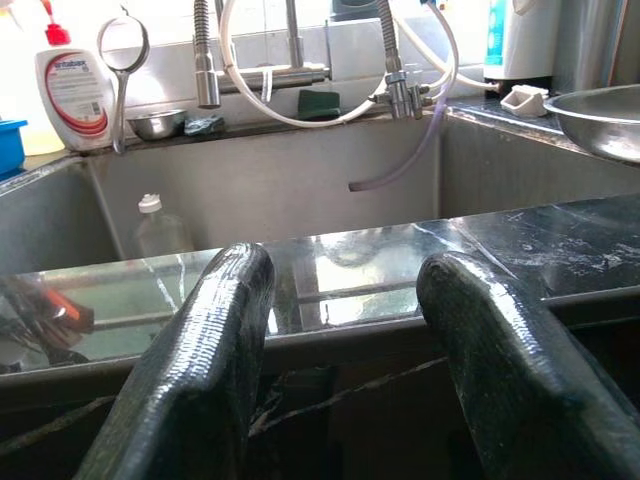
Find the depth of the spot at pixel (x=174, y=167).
57.6 cm
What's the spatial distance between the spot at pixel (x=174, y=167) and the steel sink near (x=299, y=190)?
18.1 cm
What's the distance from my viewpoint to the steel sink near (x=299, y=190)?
60.4 cm
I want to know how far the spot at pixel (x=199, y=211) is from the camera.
60.6 cm
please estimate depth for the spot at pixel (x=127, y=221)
60.0 cm
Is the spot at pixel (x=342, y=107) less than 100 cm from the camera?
yes
